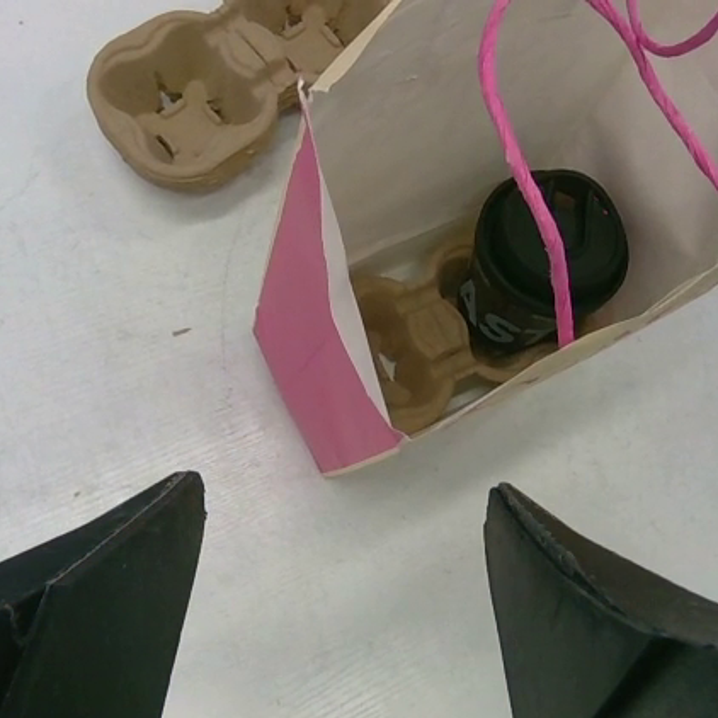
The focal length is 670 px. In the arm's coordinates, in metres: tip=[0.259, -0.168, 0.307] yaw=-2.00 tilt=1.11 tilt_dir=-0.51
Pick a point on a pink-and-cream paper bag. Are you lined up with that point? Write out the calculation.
Pink-and-cream paper bag: at (398, 160)
Spot straight below the gripper: (293, 540)
Error right in the image ≈ 0.039 m
Error up in the image ≈ 0.174 m
Image right, in the arm's axes = (cos(yaw), sin(yaw)) = (cos(-2.00), sin(-2.00)) = (-0.416, -0.909)
Image up, in the arm's axes = (-sin(yaw), cos(yaw)) = (0.909, -0.416)
Move = error right × image right + error up × image up = 0.039 × (-0.416, -0.909) + 0.174 × (0.909, -0.416) = (0.142, -0.108) m
Goal = tip + move = (0.259, -0.168) + (0.142, -0.108) = (0.401, -0.276) m
Distance to move = √(0.142² + (-0.108)²) = 0.178 m
Lined up (within 0.02 m)? 0.178 ≥ 0.02, so no
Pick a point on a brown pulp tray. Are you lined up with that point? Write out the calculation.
Brown pulp tray: at (188, 92)
Spot straight below the gripper: (293, 540)
Error right in the image ≈ -0.084 m
Error up in the image ≈ 0.298 m
Image right, in the arm's axes = (cos(yaw), sin(yaw)) = (cos(-2.00), sin(-2.00)) = (-0.416, -0.909)
Image up, in the arm's axes = (-sin(yaw), cos(yaw)) = (0.909, -0.416)
Move = error right × image right + error up × image up = -0.084 × (-0.416, -0.909) + 0.298 × (0.909, -0.416) = (0.306, -0.048) m
Goal = tip + move = (0.259, -0.168) + (0.306, -0.048) = (0.565, -0.216) m
Distance to move = √(0.306² + (-0.048)²) = 0.310 m
Lined up (within 0.02 m)? 0.310 ≥ 0.02, so no
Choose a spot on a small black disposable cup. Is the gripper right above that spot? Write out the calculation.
Small black disposable cup: at (506, 296)
Spot straight below the gripper: (293, 540)
Error right in the image ≈ 0.108 m
Error up in the image ≈ 0.130 m
Image right, in the arm's axes = (cos(yaw), sin(yaw)) = (cos(-2.00), sin(-2.00)) = (-0.416, -0.909)
Image up, in the arm's axes = (-sin(yaw), cos(yaw)) = (0.909, -0.416)
Move = error right × image right + error up × image up = 0.108 × (-0.416, -0.909) + 0.130 × (0.909, -0.416) = (0.073, -0.152) m
Goal = tip + move = (0.259, -0.168) + (0.073, -0.152) = (0.332, -0.320) m
Distance to move = √(0.073² + (-0.152)²) = 0.169 m
Lined up (within 0.02 m)? 0.169 ≥ 0.02, so no
